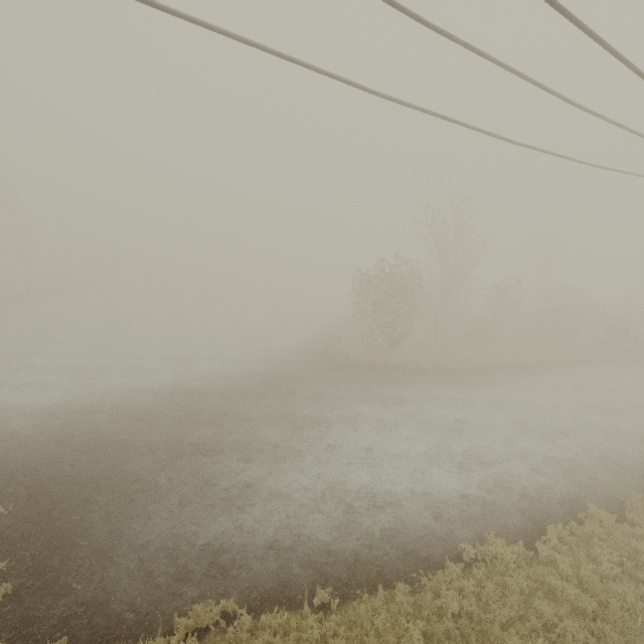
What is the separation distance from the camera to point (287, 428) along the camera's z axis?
14.6m

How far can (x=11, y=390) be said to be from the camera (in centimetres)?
1725

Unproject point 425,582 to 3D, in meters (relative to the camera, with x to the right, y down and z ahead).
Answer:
(2.64, 6.65, 8.23)

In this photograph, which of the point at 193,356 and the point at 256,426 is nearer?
the point at 256,426

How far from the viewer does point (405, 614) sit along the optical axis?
291 inches

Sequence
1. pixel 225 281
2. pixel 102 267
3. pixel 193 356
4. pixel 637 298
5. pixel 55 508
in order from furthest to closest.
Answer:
pixel 102 267
pixel 225 281
pixel 637 298
pixel 193 356
pixel 55 508

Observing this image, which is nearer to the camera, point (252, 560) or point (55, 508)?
point (252, 560)

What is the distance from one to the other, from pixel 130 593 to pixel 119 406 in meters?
10.0

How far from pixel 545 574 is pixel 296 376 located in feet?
45.4

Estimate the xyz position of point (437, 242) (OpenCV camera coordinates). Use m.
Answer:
(8.27, -5.75, 23.12)

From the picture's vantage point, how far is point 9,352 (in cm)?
2231

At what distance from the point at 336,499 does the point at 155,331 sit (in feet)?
75.5

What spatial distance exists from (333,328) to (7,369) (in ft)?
74.3

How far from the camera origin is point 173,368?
20406mm

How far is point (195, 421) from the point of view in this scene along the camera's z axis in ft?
48.8

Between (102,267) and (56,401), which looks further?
(102,267)

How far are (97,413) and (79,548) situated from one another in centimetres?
783

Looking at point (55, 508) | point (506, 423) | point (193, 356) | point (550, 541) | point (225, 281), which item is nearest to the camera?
point (550, 541)

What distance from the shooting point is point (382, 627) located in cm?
728

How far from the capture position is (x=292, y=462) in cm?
1252

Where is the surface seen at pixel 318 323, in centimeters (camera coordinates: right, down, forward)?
(-34, 15, 3098)
